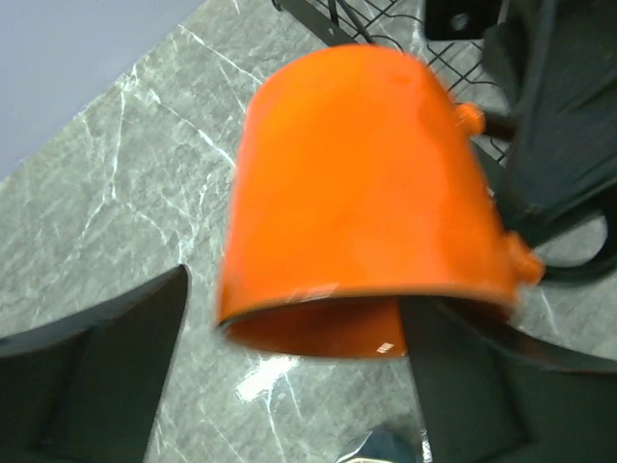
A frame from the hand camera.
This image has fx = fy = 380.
### Which is closer to where the photo was taken from, pixel column 563, row 211 or pixel column 36, row 417?
Pixel column 36, row 417

### Range to pixel column 485, row 375?
7.8 centimetres

### What's the depth to pixel column 36, row 372?
6.8 centimetres

